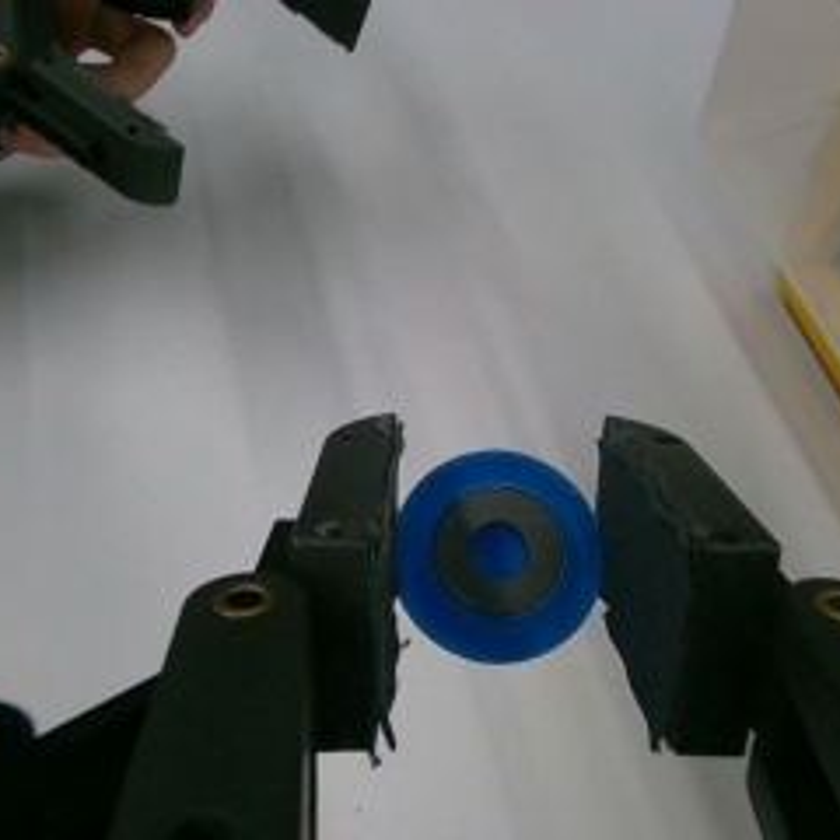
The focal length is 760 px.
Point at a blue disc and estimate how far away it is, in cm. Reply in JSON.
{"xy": [498, 530], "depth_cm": 8.5}
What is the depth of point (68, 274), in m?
0.335
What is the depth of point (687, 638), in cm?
7.1
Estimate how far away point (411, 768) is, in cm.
24.1
